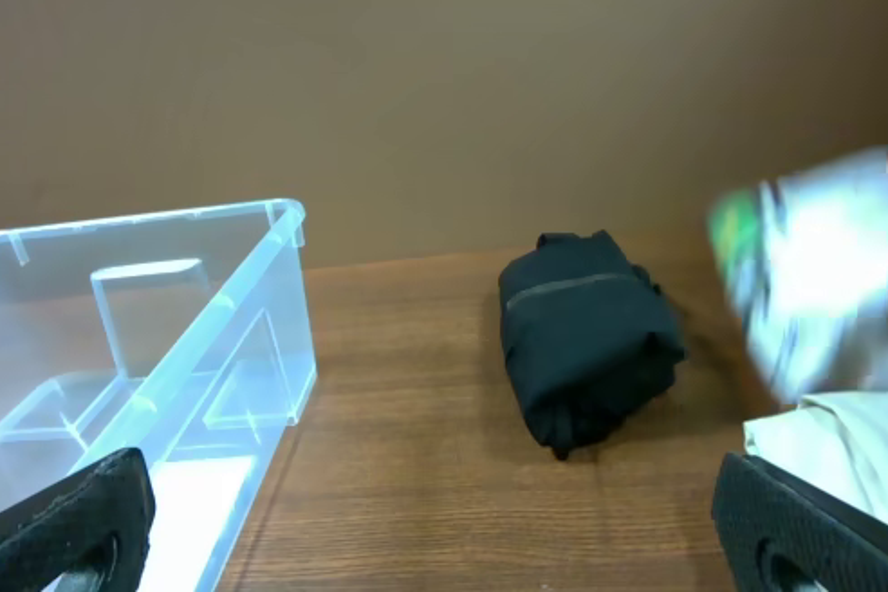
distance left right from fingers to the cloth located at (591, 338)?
Best guess: 3.2 inches to the right.
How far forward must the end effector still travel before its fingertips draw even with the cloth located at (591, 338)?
8.8 inches more.
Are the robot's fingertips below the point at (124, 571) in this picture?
No.
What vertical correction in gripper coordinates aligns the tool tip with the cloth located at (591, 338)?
You'd move 4.4 inches down.
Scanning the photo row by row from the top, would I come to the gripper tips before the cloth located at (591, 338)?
No.
